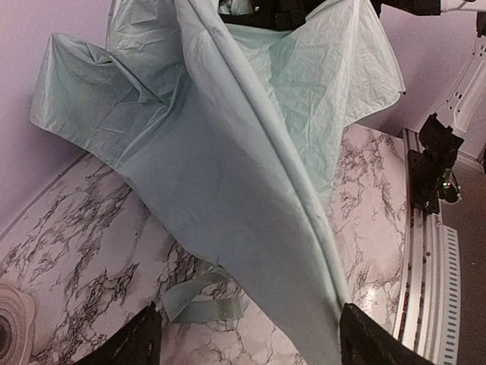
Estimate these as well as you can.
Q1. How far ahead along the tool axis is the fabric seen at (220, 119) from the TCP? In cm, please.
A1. 6.1 cm

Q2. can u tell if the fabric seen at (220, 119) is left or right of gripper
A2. left

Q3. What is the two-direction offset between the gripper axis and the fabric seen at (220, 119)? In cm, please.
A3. 1.4 cm left, then 6.6 cm up

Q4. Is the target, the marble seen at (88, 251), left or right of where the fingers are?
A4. left

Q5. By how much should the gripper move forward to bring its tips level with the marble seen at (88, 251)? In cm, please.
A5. 22.4 cm

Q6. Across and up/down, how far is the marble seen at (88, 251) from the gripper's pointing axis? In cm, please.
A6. 26.9 cm left, then 16.2 cm down

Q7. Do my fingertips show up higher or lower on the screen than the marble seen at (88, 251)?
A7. lower

